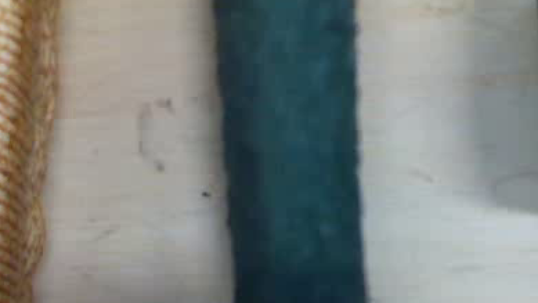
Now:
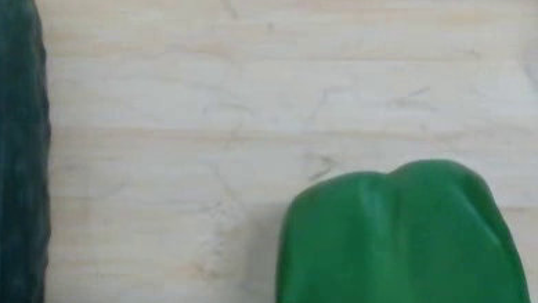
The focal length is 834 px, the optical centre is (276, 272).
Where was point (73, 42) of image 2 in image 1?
out of view
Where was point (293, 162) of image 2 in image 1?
out of view
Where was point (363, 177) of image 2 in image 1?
out of view
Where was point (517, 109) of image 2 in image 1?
out of view
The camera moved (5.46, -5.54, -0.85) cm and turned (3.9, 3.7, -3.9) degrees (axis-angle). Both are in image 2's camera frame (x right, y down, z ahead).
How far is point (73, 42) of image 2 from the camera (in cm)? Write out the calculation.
In image 1: out of view, so can't triangulate
Depth by eye ≈ 27.6 cm
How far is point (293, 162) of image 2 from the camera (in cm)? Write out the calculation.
In image 1: out of view, so can't triangulate
Depth by eye ≈ 26.2 cm
